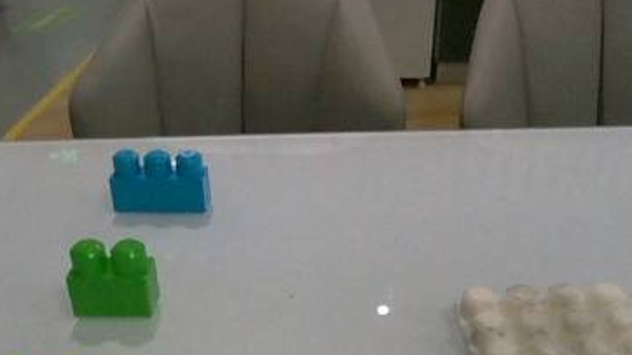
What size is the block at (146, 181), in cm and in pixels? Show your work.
Physical span ≈ 10.1 cm
Endpoints: (110, 181), (208, 181)
Apparent span = 208 - 110 = 98 px
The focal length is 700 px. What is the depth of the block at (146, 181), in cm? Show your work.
Depth = focal length * physical span / apparent span = 700 * 10.1 / 98 = 72.1 cm
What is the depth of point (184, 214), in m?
0.716
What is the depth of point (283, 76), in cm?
103.6
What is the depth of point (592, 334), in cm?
48.4
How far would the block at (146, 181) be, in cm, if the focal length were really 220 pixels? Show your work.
Depth = focal length * physical span / apparent span = 220 * 10.1 / 98 = 22.7 cm
